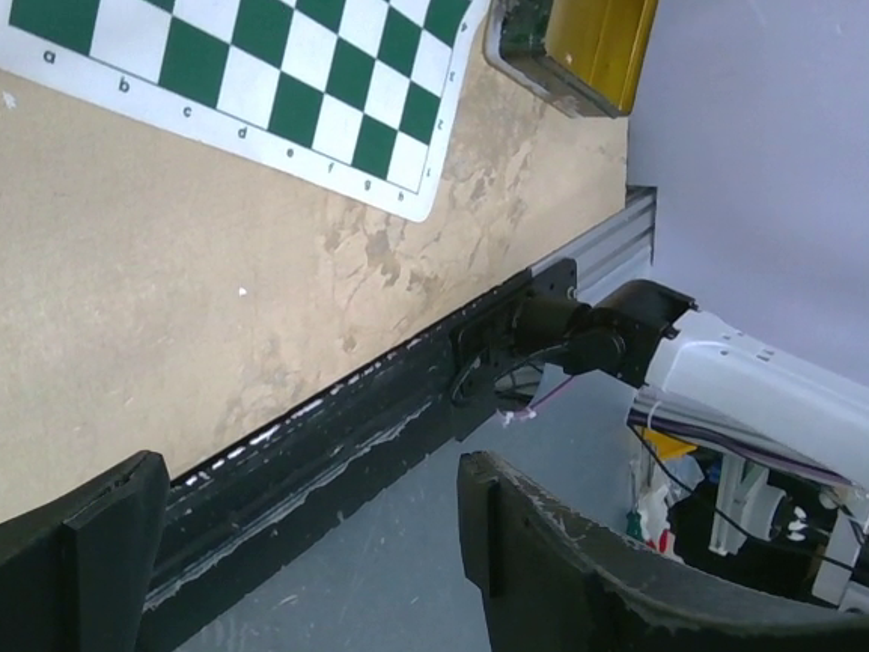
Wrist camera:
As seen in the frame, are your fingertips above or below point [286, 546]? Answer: Above.
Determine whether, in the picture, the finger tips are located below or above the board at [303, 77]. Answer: Below.
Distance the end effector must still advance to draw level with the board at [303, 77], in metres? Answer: Approx. 0.319 metres.
